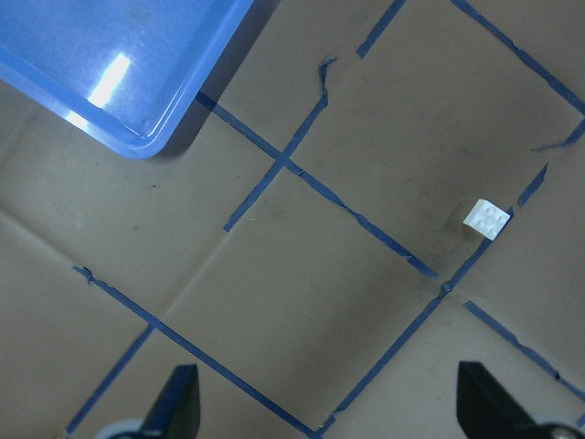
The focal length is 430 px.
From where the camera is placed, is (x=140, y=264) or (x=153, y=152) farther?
(x=140, y=264)

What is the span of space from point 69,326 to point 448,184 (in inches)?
18.22

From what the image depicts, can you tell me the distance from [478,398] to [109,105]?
45.3 centimetres

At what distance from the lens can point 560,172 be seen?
0.463 meters

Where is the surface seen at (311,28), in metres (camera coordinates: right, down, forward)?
(0.018, -0.199, 0.443)

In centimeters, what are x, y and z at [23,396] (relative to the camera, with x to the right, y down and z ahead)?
(-32.7, 21.4, 51.0)

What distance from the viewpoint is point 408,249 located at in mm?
477

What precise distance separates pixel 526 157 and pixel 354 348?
0.938 feet

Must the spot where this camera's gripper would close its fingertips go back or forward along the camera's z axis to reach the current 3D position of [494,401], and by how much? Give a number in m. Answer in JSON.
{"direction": "back", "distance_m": 0.042}

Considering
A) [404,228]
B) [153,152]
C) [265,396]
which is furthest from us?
[265,396]

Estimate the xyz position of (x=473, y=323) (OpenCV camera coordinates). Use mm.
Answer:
(207, 120, 490)

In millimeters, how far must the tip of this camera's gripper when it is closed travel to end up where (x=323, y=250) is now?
320

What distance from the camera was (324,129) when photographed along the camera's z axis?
0.458 m

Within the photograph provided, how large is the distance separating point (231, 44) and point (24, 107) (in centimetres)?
23.6

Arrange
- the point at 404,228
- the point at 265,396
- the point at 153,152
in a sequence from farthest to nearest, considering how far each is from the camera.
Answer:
the point at 265,396 > the point at 404,228 > the point at 153,152

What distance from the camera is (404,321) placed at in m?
0.490

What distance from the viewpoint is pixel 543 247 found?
1.560 feet

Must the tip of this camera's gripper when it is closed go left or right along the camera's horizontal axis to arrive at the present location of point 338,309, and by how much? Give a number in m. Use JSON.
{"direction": "right", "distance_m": 0.039}

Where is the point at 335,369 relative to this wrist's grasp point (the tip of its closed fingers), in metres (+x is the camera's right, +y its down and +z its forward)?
(0.037, 0.119, 0.340)

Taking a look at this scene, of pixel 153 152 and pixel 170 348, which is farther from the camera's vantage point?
pixel 170 348

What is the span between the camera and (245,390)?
1.658 feet

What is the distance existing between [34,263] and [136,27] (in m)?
0.287

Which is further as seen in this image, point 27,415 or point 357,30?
point 27,415

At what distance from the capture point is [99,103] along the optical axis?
458mm

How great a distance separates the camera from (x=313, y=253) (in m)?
0.479

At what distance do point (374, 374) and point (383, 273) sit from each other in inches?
4.82

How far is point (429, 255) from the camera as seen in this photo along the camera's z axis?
1.569 ft
